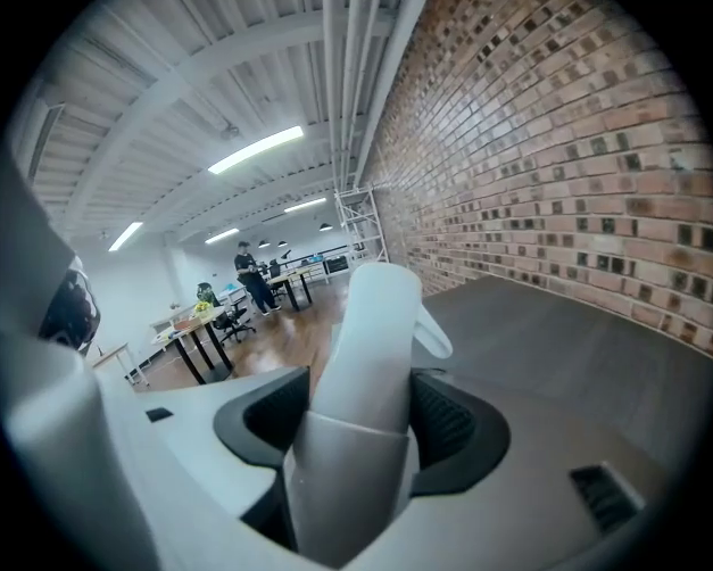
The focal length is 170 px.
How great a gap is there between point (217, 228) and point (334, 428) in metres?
6.166

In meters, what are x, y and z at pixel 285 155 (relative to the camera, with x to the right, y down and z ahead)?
(-1.365, -2.519, 2.646)

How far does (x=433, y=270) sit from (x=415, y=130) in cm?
125.3

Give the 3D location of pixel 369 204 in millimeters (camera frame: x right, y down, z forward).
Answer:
(250, -1620, 3166)

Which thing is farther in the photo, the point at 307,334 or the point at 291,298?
the point at 291,298

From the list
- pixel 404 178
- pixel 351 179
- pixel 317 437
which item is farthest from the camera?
pixel 351 179

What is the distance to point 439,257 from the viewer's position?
4.617ft

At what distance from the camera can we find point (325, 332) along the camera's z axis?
2.284 m

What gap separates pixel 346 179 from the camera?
360.9cm

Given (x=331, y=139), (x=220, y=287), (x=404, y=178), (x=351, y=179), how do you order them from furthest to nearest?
(x=220, y=287) → (x=351, y=179) → (x=331, y=139) → (x=404, y=178)

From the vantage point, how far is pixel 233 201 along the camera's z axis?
356.6 cm

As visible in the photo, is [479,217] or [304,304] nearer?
[479,217]

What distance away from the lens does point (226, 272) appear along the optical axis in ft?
14.753

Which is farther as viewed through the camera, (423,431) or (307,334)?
(307,334)

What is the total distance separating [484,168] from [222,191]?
4713mm

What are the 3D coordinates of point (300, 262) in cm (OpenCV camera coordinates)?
(-162.2, -67.7, 476.0)

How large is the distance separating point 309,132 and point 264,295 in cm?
333.2

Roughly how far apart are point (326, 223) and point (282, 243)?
142.4 centimetres

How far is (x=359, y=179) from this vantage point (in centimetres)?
340.0

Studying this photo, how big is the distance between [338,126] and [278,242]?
360.7cm

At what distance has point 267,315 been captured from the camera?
357.8cm

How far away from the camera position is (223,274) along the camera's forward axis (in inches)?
176.03

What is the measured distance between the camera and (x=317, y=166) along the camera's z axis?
138.67 inches
